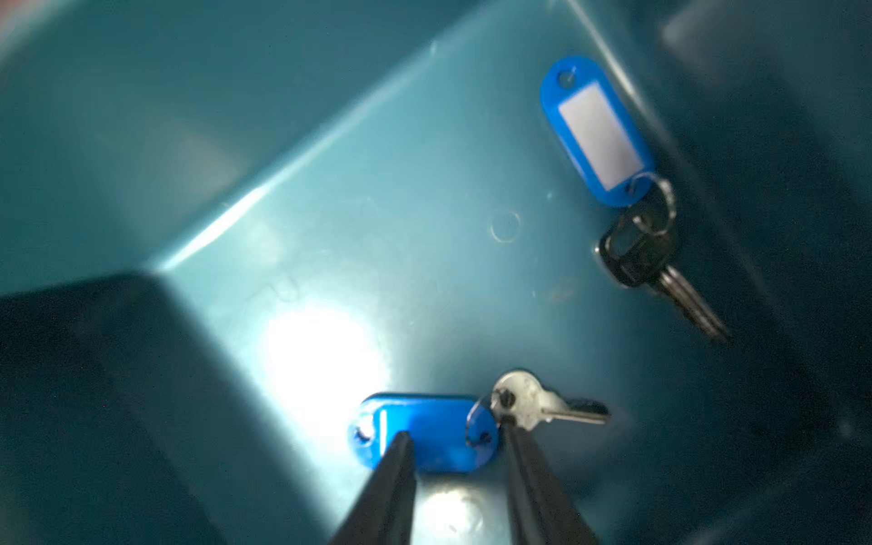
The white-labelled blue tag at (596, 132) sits 10.4 cm from the gripper's fingertips.
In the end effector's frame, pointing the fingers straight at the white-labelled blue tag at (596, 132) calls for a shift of 4.4 cm to the right and 8.2 cm up.
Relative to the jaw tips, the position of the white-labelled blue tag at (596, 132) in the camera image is higher.
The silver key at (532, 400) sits 2.7 cm from the gripper's fingertips.
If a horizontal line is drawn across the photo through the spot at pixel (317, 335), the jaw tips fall below it.
